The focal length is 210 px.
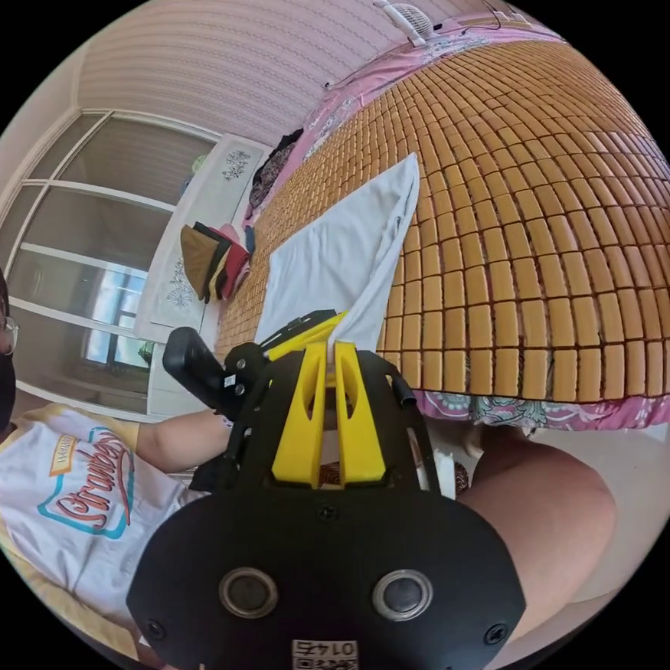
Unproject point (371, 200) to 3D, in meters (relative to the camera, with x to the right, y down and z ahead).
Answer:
(0.056, -0.202, 0.286)

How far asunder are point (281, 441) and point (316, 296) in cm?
31.2

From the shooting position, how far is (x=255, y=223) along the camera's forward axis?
104.7cm

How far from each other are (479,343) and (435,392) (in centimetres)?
6.0

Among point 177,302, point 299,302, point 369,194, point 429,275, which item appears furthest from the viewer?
point 177,302

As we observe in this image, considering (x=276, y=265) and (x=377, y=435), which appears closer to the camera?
(x=377, y=435)

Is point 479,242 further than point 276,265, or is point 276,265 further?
point 276,265

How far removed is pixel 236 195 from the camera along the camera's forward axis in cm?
128.3

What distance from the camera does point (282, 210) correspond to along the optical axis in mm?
692

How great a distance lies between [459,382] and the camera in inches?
6.47

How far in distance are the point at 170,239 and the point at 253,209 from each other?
0.58 meters

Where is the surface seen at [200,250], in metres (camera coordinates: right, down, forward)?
(-0.563, -0.362, 0.760)

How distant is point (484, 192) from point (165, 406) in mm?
1738

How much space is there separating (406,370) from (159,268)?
147.3cm

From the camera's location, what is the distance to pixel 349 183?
0.39 meters

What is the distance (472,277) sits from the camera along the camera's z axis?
0.561 feet

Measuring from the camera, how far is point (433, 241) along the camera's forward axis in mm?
209

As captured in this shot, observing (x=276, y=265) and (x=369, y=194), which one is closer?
(x=369, y=194)

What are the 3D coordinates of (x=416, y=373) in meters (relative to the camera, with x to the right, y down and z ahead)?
(0.080, 0.037, 0.198)

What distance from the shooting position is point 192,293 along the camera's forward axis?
44.75 inches

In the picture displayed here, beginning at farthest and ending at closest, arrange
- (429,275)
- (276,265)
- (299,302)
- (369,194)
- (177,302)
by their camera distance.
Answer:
(177,302), (276,265), (299,302), (369,194), (429,275)

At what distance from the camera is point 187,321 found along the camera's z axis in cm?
112.0

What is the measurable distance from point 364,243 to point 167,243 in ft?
4.61
